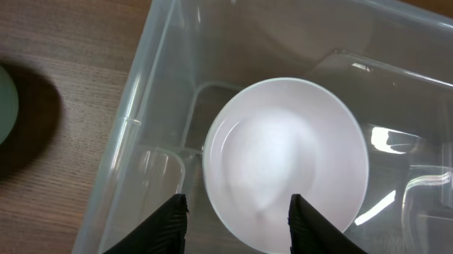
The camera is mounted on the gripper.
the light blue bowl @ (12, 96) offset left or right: 0.175 m to the left
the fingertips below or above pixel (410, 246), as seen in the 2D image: above
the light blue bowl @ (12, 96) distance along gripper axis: 0.104 m
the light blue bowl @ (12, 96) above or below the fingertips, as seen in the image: above
